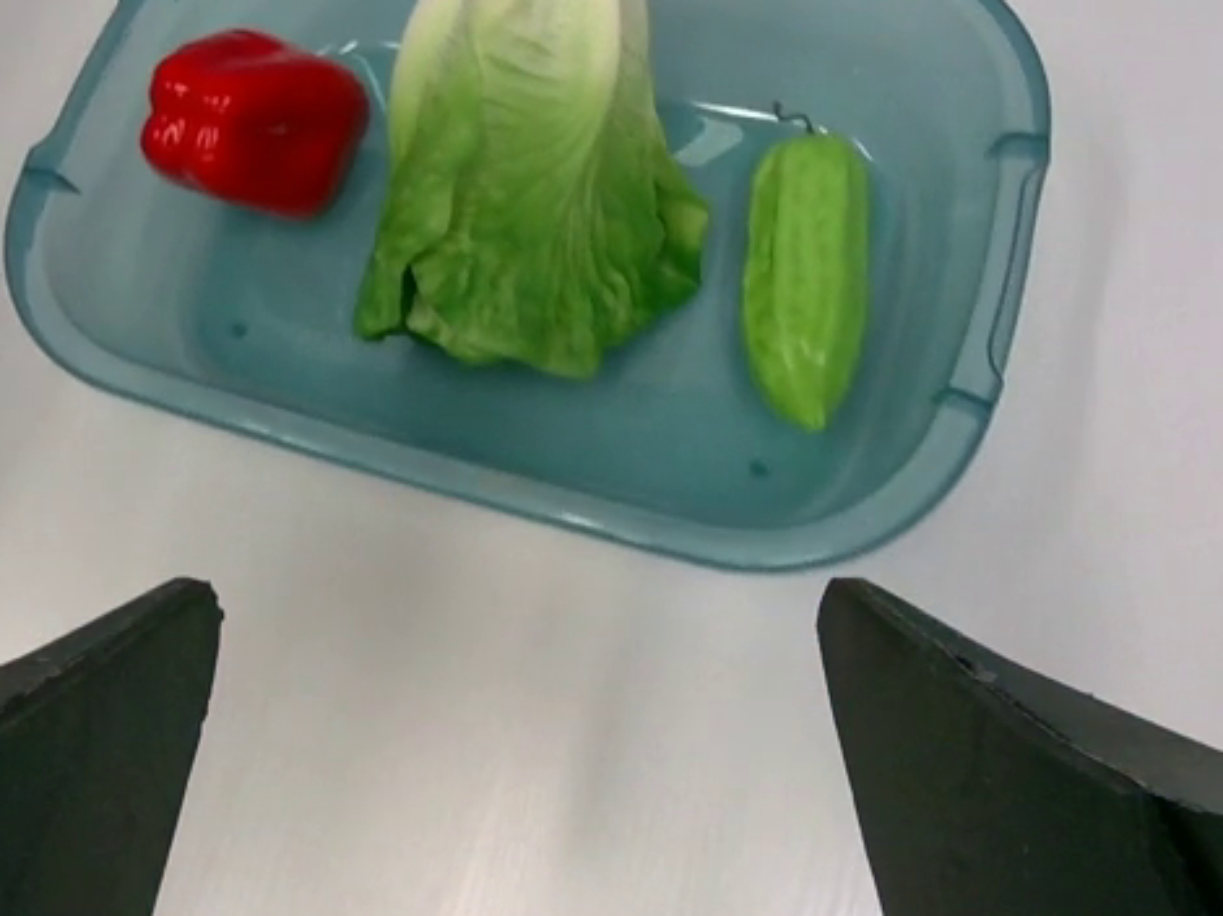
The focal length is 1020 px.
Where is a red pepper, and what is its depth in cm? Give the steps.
Position in the image: (256, 118)
Edges: (151, 80), (349, 159)
Span in the image = √((349 − 151)² + (159 − 80)²) = 213 px
True span ≈ 8.5 cm
Distance = focal length × true span / span in the image = 1020 × 8.5 / 213 = 40.7 cm
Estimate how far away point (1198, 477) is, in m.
0.39
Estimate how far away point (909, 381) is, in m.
0.36
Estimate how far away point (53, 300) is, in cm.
37.6
